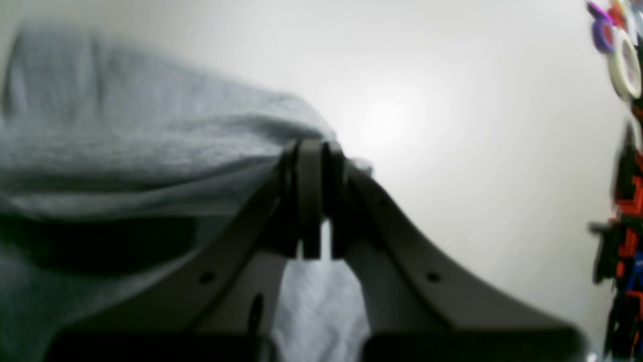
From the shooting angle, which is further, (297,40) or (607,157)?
(607,157)

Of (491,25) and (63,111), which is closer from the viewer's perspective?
(63,111)

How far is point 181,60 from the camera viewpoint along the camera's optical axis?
0.571 feet

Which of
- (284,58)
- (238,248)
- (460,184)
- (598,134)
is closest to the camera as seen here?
(238,248)

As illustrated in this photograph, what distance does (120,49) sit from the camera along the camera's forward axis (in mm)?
161

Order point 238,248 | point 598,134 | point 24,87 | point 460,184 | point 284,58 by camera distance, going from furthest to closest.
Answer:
point 598,134
point 460,184
point 284,58
point 24,87
point 238,248

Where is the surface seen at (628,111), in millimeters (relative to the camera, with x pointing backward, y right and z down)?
(-450, 512, -117)

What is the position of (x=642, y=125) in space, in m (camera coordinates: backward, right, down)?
(-0.463, 0.552, -0.096)

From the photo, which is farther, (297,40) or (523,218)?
(523,218)

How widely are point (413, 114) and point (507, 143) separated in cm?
14.9

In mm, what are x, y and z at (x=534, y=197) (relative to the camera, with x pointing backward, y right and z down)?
(-351, 272, 21)

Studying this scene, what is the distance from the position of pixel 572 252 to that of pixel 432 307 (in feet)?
1.588

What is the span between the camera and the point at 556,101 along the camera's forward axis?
0.367 metres

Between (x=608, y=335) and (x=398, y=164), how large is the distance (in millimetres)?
496

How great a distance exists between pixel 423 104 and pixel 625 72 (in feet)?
1.340

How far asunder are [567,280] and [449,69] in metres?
0.349

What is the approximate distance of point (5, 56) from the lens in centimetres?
14.0

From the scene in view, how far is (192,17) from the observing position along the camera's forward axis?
17.8 cm

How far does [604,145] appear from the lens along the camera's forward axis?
1.371 ft

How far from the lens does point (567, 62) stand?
37.6 cm

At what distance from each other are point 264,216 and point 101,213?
0.108m

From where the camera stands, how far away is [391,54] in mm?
251

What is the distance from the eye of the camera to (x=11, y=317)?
0.120m
